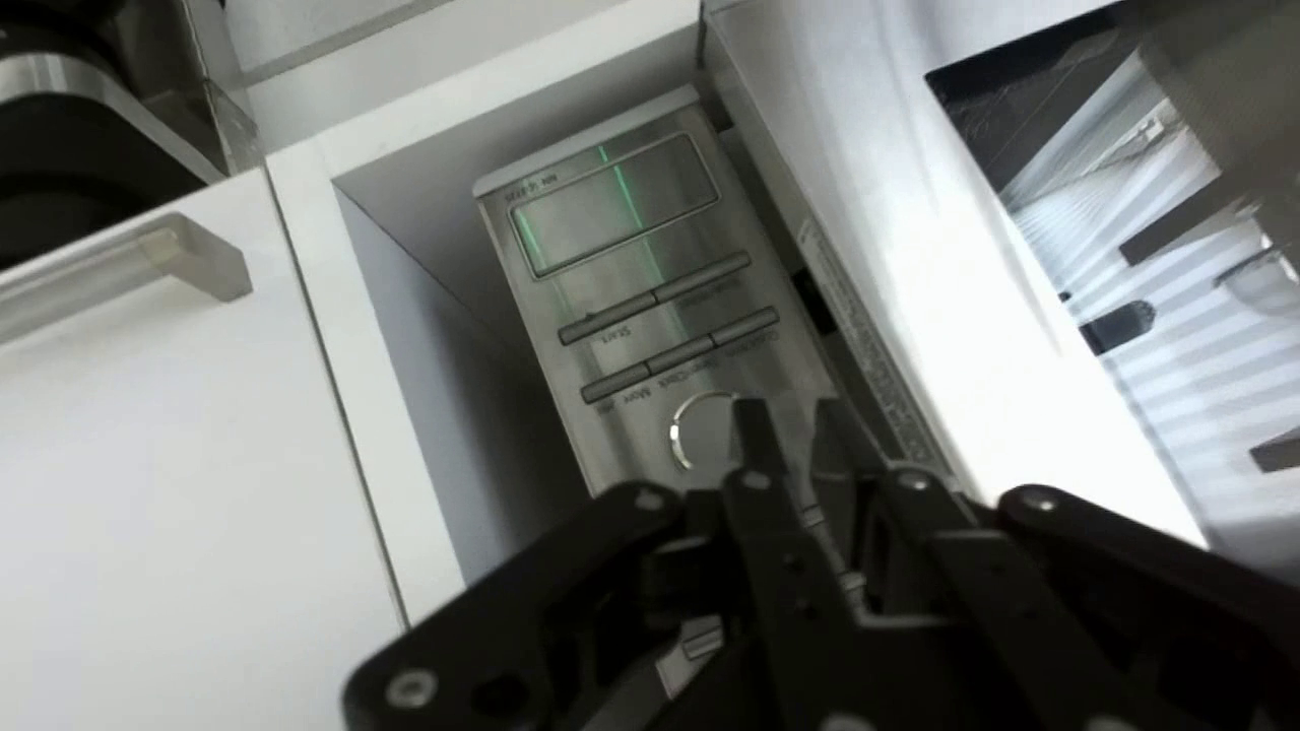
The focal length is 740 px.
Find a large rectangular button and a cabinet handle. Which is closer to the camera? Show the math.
Large rectangular button: at (693, 348), depth ≈ 24.1 cm
Cabinet handle: at (87, 272), depth ≈ 21.5 cm
Depths: 21.5 < 24.1
Closer: cabinet handle
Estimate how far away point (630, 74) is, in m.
0.267
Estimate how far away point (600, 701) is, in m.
0.109
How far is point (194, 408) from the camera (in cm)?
24.2
